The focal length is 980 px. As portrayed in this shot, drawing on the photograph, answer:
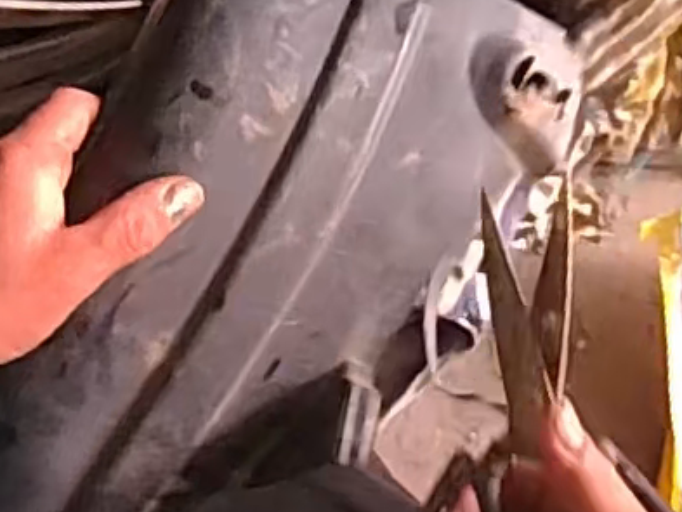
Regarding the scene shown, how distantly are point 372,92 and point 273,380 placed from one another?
0.141m

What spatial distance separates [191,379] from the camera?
443mm

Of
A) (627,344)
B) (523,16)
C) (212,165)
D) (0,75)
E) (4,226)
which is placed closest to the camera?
(4,226)

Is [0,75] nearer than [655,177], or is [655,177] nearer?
[0,75]

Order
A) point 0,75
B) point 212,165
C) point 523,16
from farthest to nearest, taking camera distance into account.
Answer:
point 0,75, point 523,16, point 212,165

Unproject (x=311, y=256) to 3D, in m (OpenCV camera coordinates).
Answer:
(-0.014, 0.000, 0.449)

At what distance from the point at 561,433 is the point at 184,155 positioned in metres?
0.195

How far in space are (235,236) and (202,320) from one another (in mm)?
41

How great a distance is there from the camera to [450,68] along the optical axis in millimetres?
480

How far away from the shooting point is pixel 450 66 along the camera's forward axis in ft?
1.577

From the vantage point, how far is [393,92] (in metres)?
0.465

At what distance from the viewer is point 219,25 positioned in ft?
1.448

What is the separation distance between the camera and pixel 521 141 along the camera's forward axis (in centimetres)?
48.2

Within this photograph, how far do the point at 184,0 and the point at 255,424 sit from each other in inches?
7.97

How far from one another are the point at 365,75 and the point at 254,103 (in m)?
0.054

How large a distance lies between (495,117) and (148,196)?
17.4 cm

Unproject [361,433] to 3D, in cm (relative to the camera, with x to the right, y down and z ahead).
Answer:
(0.9, 7.9, 44.5)

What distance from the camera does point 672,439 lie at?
850 mm

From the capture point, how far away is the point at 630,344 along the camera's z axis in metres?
0.863

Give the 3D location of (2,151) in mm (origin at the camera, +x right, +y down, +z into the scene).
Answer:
(-143, -44, 400)

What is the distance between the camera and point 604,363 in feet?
2.870

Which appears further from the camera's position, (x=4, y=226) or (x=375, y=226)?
(x=375, y=226)

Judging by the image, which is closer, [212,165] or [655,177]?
[212,165]
